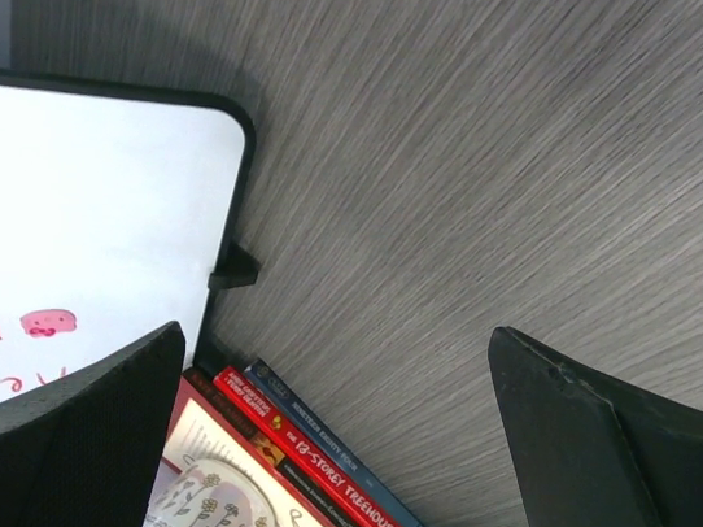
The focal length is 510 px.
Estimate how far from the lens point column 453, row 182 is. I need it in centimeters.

about 22.9 cm

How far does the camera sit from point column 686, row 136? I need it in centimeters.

about 17.3 cm

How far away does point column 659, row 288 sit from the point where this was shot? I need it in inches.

about 7.9 in

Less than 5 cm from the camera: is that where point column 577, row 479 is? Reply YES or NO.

NO

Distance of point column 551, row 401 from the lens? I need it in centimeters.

about 10.5 cm

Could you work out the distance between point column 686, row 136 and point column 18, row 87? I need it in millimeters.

about 248 mm

